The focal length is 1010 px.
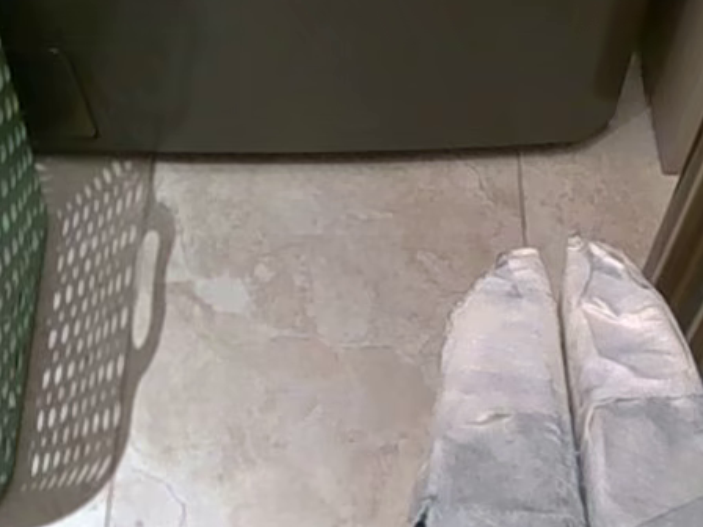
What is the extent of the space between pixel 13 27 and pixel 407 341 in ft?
1.264

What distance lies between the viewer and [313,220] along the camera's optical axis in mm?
902

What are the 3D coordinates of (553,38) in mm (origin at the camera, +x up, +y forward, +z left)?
(180, 798, -161)

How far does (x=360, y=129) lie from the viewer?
2.915ft

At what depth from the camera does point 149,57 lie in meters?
0.821

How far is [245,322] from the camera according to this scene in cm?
85.2

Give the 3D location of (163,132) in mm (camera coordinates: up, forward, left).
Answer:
(113, 896, 158)

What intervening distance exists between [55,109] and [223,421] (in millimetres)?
301

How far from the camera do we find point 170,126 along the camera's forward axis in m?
0.892

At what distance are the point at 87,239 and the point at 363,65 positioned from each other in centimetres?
28.3

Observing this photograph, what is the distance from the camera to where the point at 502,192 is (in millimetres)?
913

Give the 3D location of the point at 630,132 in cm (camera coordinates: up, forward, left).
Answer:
(12.6, 94.3, -26.5)

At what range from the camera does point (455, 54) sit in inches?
31.87

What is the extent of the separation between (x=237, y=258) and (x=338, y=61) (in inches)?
7.49

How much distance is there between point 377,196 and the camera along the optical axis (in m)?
0.914

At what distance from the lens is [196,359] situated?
0.835 m
